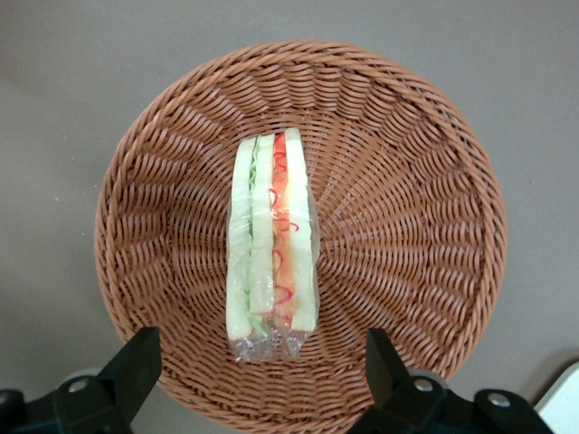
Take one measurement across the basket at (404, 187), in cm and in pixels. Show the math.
Real size ≈ 28.8 cm
Edge pixels: (116, 328), (477, 142)
Size in pixels = √((477 - 116)² + (328 - 142)²) = 406 px
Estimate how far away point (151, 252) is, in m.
0.28
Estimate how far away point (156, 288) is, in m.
0.28
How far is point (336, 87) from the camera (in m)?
0.25
